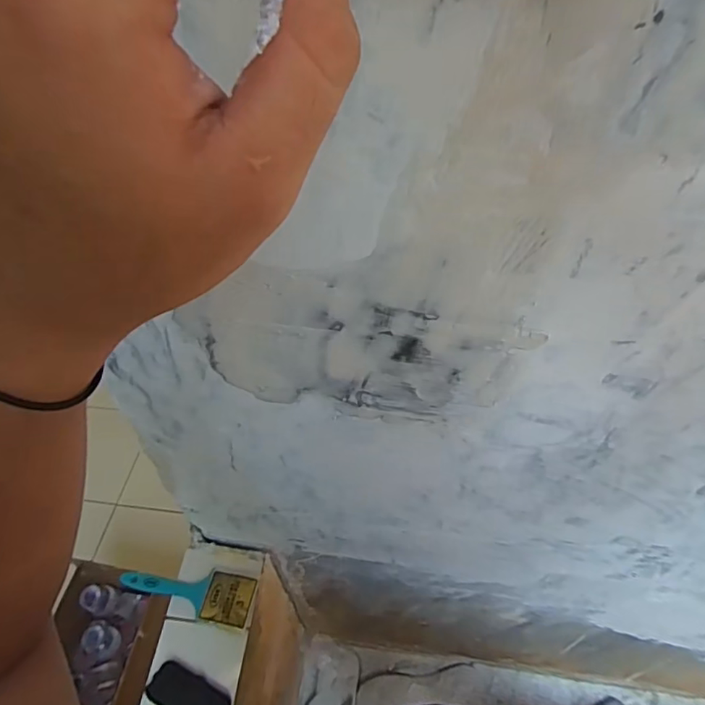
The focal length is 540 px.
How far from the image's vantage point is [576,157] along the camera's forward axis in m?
0.287

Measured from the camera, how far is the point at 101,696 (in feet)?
3.787

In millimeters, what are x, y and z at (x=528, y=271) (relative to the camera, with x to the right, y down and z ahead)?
(115, -53, 349)

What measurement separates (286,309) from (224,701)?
0.581 m

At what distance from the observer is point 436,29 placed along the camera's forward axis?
249 millimetres

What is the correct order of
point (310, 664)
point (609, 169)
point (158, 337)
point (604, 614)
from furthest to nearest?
point (310, 664) → point (604, 614) → point (158, 337) → point (609, 169)

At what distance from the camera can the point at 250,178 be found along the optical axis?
0.323 ft

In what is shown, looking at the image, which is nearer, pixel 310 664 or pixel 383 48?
pixel 383 48

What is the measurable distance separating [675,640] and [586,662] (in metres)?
0.222

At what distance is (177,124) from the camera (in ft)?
0.301

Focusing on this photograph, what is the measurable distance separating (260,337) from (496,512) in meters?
0.374

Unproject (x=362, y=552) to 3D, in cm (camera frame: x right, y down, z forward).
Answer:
(1.5, 29.8, 80.0)

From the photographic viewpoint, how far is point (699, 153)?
277 mm

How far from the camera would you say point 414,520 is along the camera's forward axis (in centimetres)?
68.3

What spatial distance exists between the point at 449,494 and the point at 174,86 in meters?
0.579

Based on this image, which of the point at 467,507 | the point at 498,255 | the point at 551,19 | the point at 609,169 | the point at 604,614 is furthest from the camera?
the point at 604,614

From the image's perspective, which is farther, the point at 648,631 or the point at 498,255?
the point at 648,631

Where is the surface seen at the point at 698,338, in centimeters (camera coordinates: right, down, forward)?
(24.3, -1.0, 37.7)

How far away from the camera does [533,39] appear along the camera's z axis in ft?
0.811

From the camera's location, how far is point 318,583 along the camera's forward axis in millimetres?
908

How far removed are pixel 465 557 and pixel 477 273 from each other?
0.543m

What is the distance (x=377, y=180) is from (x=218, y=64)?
10.3 centimetres

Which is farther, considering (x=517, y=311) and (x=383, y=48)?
(x=517, y=311)
